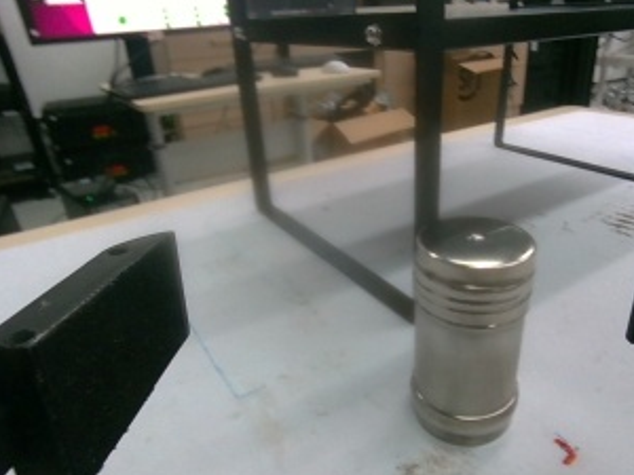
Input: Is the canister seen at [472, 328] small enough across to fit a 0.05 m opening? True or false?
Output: True
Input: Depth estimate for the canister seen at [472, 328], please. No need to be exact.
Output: 15 cm
